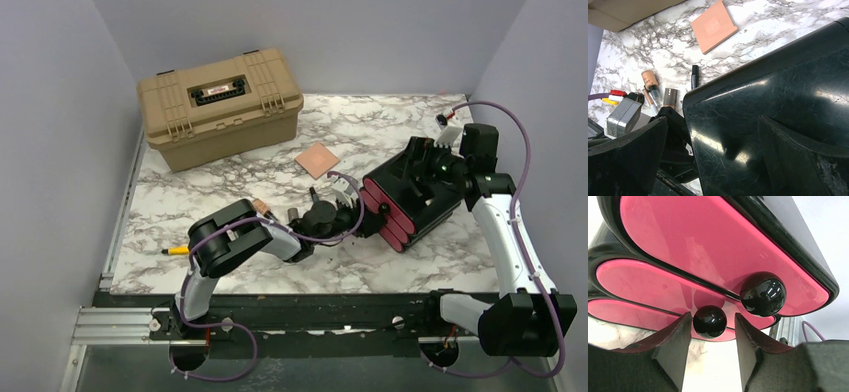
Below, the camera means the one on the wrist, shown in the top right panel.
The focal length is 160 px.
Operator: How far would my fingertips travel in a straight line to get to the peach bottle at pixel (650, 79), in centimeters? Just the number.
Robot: 38.2
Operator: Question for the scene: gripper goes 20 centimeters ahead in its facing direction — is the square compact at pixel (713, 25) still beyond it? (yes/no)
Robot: Yes
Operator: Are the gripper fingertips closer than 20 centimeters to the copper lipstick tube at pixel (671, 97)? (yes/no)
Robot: No
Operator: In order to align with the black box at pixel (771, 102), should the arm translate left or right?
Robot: right
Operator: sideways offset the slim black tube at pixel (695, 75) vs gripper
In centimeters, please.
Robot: left 5.6
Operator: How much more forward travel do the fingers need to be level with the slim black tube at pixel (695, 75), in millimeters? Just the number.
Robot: 226
